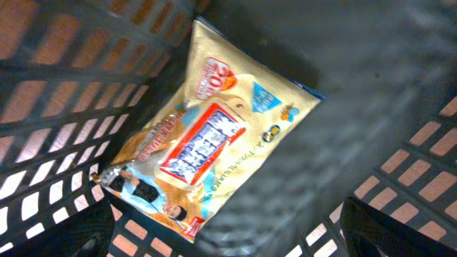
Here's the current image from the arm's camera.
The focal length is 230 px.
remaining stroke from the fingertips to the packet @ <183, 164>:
11.8 cm
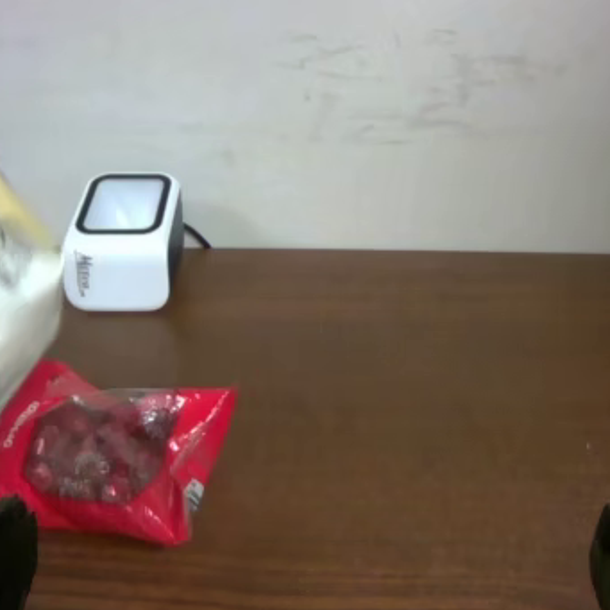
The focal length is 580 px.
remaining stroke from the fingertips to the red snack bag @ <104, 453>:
16.2 cm
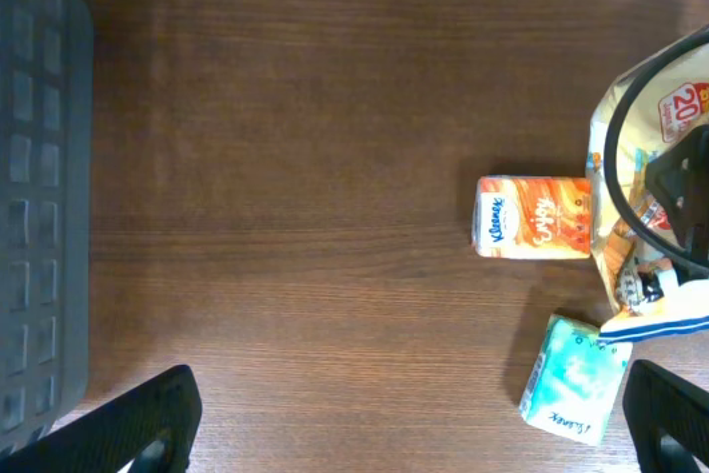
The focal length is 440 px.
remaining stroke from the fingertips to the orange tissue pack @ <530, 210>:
19.7 cm
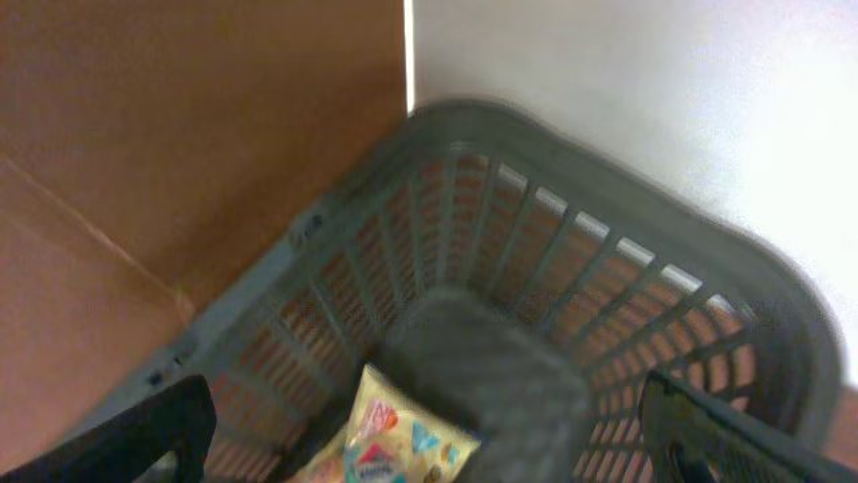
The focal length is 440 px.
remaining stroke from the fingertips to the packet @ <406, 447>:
20.9 cm
